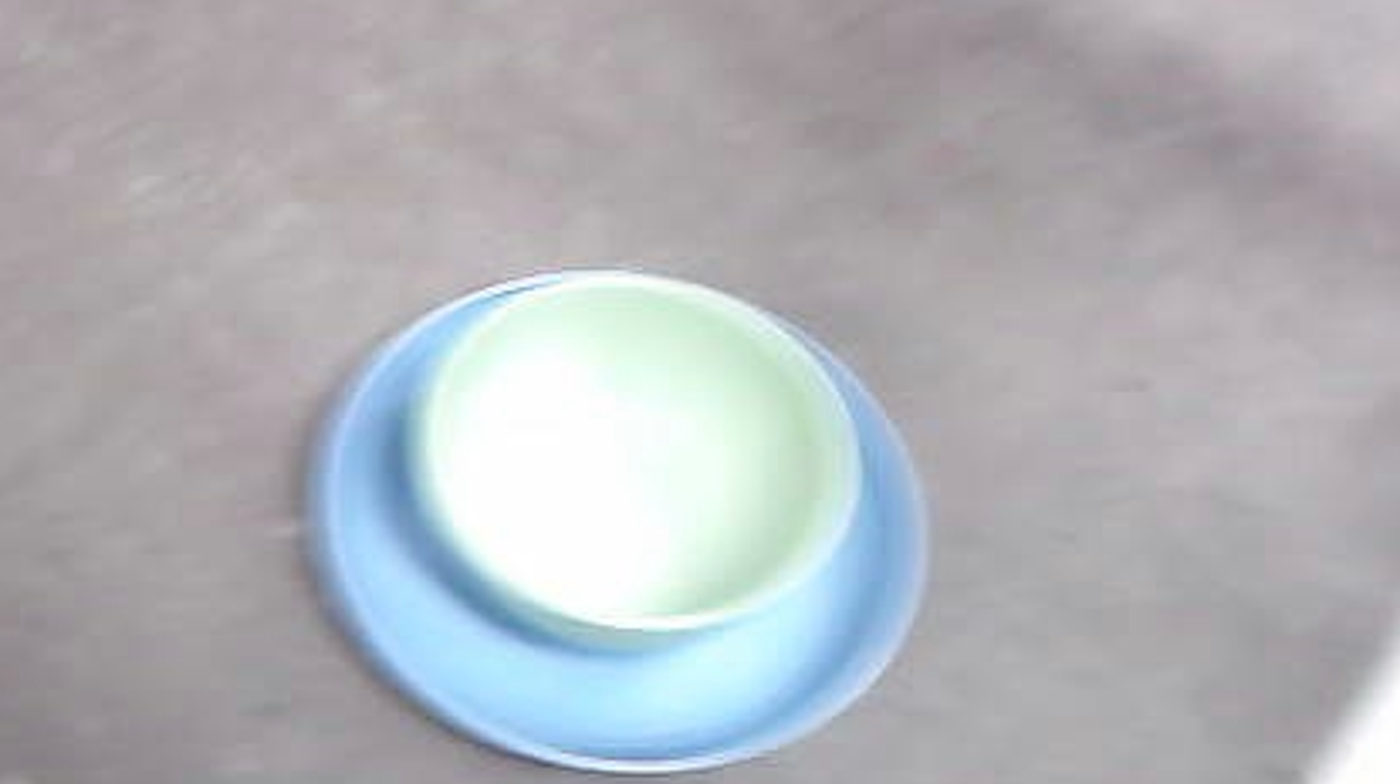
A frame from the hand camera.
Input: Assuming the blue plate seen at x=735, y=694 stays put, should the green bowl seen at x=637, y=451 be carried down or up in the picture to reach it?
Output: down
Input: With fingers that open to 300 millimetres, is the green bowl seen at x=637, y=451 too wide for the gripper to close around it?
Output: nope
